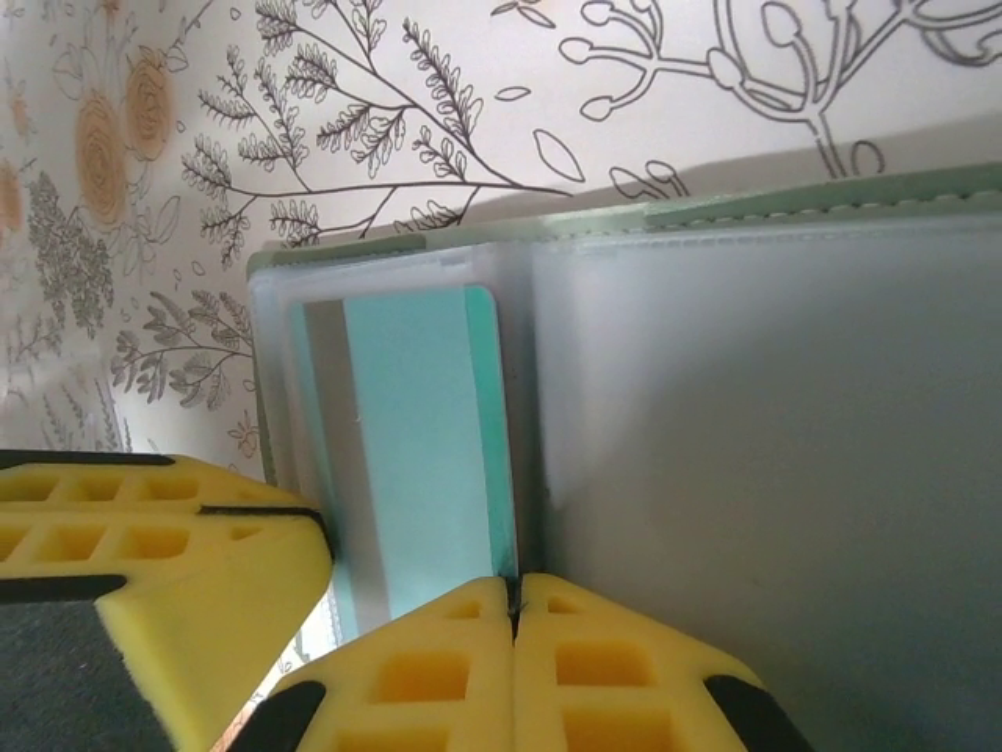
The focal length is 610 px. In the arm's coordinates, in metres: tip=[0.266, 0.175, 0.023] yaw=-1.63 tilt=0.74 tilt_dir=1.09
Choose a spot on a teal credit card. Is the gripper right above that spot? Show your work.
Teal credit card: at (401, 387)
Going straight down, the gripper lands at: (543, 588)
Error right in the picture ≈ -0.026 m
Error up in the picture ≈ 0.031 m
Picture right, in the arm's axes = (cos(yaw), sin(yaw)) = (cos(-1.63), sin(-1.63)) = (-0.059, -0.998)
Picture up, in the arm's axes = (-sin(yaw), cos(yaw)) = (0.998, -0.059)
Move = error right · picture right + error up · picture up = -0.026 · (-0.059, -0.998) + 0.031 · (0.998, -0.059) = (0.032, 0.024) m
New position = tip + move = (0.266, 0.175) + (0.032, 0.024) = (0.298, 0.199) m
Distance to move = √(0.032² + 0.024²) = 0.040 m
Lined up (within 0.02 m)? 0.040 ≥ 0.02, so no
